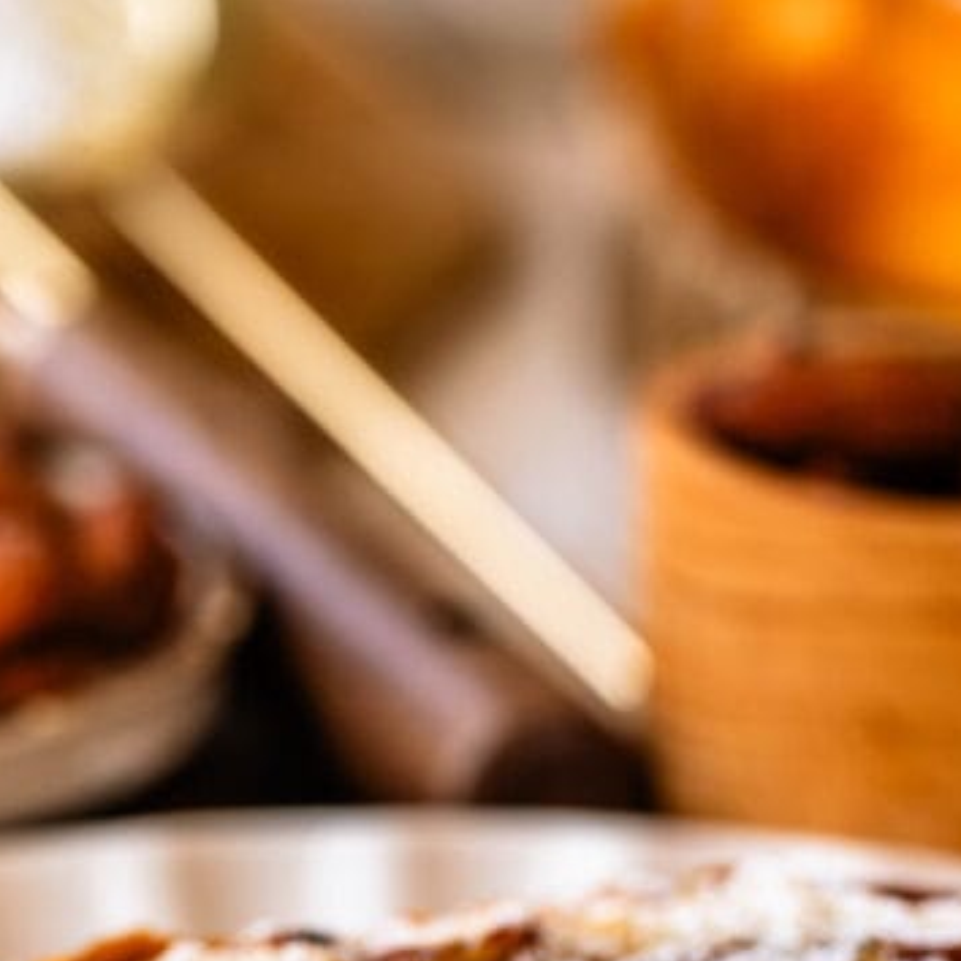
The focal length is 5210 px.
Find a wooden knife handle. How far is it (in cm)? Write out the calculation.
Position in the image: (327, 579)
Edge pixels: (42, 329), (620, 807)
Span in pixels = sqrt((620 - 42)**2 + (807 - 329)**2) = 750 px
True span ~ 7.4 cm
Depth = focal length * true span / span in pixels = 5210 * 7.4 / 750 = 51.4 cm
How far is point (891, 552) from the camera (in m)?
0.465
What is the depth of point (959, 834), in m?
0.480
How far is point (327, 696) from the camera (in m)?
0.510
